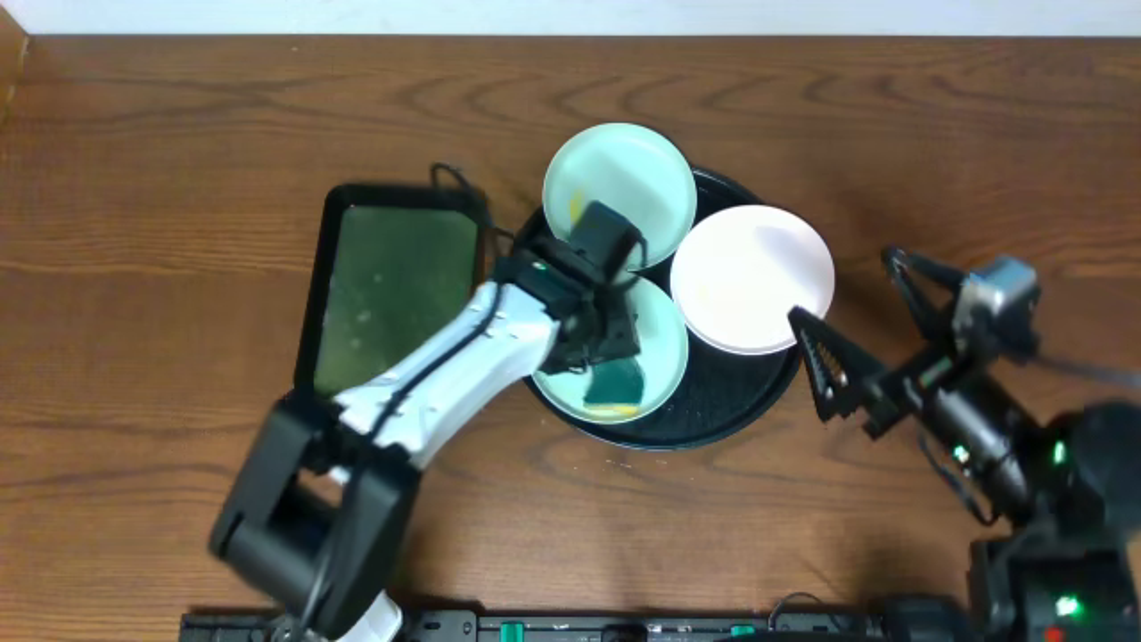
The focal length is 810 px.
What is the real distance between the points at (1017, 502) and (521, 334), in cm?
33.2
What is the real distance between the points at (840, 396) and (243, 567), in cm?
38.5
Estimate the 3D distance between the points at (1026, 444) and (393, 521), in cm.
37.2
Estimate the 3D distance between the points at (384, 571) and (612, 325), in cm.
35.6
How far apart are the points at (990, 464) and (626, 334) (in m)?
0.336
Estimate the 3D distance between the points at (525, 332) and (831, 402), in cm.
21.1
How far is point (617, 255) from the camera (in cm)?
68.4
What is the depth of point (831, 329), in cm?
53.5
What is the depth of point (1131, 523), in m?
0.419
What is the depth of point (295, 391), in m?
0.458
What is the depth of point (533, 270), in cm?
61.1
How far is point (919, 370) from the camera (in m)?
0.510
